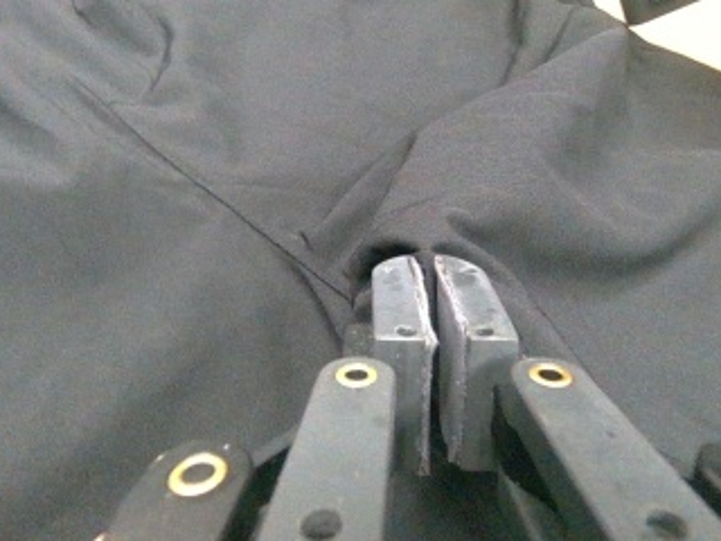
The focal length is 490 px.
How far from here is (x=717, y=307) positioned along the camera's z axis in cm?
16.8

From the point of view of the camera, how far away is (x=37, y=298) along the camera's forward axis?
0.151 meters

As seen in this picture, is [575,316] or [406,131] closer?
[575,316]

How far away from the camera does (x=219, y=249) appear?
0.168m

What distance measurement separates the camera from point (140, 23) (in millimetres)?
228

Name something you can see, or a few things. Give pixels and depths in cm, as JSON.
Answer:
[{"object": "trousers", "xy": [176, 170], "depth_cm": 18.4}]

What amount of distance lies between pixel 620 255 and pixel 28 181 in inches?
8.28

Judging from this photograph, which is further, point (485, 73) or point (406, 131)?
point (485, 73)

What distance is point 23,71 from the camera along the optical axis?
0.198 meters

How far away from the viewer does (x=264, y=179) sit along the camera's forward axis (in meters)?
0.189

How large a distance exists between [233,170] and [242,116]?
0.032 metres

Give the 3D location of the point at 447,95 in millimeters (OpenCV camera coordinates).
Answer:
(43, -85, 236)

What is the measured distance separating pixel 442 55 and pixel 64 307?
20.9cm

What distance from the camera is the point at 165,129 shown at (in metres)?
0.194

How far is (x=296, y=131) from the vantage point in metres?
0.206

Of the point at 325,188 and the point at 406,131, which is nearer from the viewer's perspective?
the point at 325,188

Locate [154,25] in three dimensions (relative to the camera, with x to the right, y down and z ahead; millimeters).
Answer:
(-96, -114, 228)

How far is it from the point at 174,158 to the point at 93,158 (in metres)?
0.028
